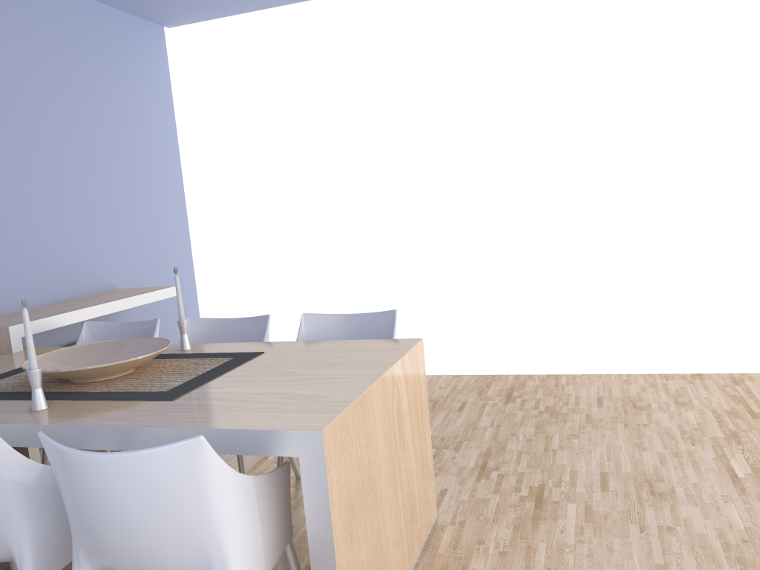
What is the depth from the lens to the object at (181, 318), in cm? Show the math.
Opposite edges: (174, 267), (186, 350)
Physical size across the line of sight: about 34.3 cm
Apparent size = sqrt((186 - 174)^2 + (350 - 267)^2) = 84 px
Focal length: about 660 px
Distance from the camera = focal length * physical size / apparent size = 660 * 34.3 / 84 = 269.5 cm
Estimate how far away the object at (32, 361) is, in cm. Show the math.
Opposite edges: (22, 295), (36, 411)
Physical size across the line of sight: about 34.7 cm
Apparent size = sqrt((36 - 22)^2 + (411 - 295)^2) = 117 px
Distance from the camera = focal length * physical size / apparent size = 660 * 34.7 / 117 = 195.7 cm
